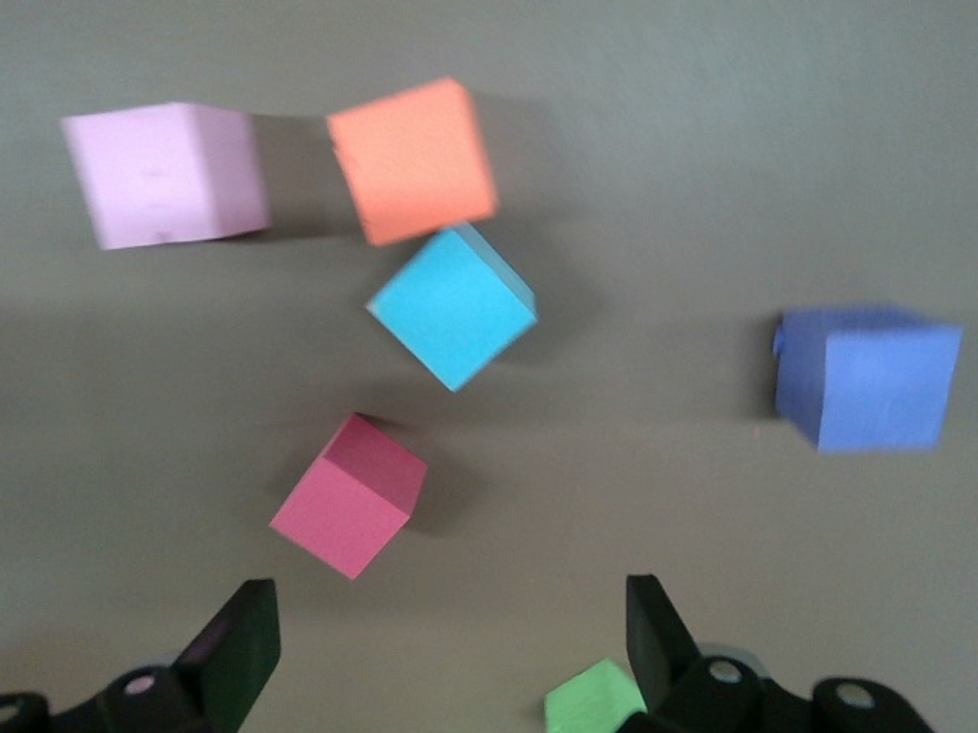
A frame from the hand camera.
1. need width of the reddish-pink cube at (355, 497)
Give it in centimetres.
Just about 6.0cm.
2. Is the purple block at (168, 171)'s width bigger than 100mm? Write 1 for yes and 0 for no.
0
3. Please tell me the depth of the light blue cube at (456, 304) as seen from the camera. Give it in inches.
Roughly 11.4in.
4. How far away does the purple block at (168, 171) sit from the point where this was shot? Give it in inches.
Depth: 10.9in.
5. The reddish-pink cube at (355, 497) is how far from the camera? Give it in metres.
It's about 0.331m away.
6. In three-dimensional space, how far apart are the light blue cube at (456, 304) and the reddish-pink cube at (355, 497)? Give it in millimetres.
Looks like 126mm.
